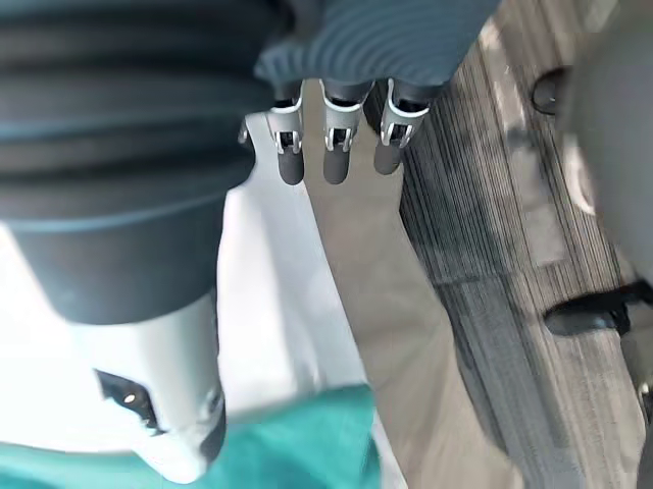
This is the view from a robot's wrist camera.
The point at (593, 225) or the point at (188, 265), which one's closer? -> point at (188, 265)
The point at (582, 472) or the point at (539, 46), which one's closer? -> point at (539, 46)
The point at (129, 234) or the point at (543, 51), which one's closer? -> point at (129, 234)
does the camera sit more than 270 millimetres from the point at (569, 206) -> yep
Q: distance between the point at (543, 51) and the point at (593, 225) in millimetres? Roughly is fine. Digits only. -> 326
